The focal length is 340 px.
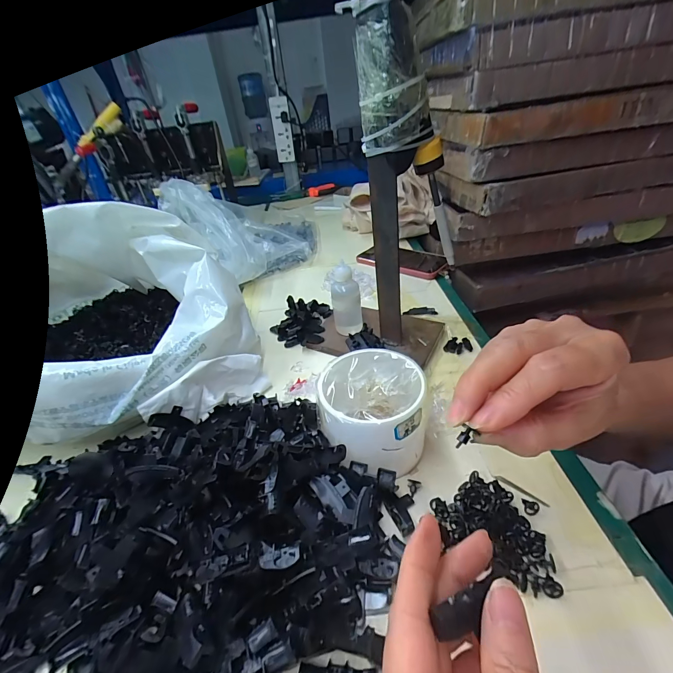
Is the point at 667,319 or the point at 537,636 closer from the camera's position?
the point at 537,636

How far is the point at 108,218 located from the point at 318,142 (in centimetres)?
108.3

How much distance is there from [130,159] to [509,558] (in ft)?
3.351

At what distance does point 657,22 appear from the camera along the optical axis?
0.526 metres

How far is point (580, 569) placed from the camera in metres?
0.215

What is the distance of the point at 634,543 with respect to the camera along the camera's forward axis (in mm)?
224

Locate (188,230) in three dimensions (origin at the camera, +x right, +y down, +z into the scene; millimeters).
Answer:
(-181, -129, 417)

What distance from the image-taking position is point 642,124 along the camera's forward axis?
0.538 m

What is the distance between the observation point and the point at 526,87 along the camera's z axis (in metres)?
0.527

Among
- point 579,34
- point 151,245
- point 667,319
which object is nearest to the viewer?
point 151,245

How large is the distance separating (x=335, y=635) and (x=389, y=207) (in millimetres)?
316

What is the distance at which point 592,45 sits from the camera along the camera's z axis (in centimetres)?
52.7

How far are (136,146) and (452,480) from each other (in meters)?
0.915

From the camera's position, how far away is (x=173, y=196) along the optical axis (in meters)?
0.603

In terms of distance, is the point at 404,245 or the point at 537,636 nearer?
the point at 537,636

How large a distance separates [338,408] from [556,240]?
0.626m

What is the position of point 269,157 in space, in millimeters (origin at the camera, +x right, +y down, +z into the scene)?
(-247, -657, 1253)

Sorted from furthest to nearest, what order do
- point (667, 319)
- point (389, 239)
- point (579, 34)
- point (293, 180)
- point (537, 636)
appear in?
point (293, 180)
point (667, 319)
point (579, 34)
point (389, 239)
point (537, 636)

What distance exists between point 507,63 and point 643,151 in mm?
278

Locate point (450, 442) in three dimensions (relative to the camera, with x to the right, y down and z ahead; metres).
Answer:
(0.100, 0.094, 0.300)

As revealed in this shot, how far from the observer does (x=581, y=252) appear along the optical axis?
0.678m

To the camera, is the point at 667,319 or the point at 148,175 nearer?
the point at 667,319

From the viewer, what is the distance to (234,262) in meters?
0.557
